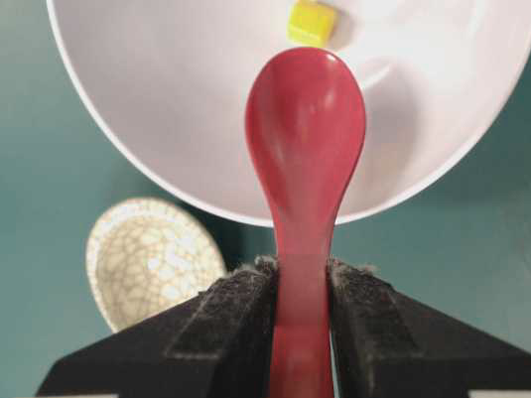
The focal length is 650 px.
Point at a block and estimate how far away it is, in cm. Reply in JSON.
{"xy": [310, 22], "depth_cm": 22.3}
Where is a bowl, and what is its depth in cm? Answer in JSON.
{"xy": [150, 99], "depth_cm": 21.8}
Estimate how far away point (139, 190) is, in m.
0.291
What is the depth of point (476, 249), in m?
0.275
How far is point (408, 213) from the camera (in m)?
0.275
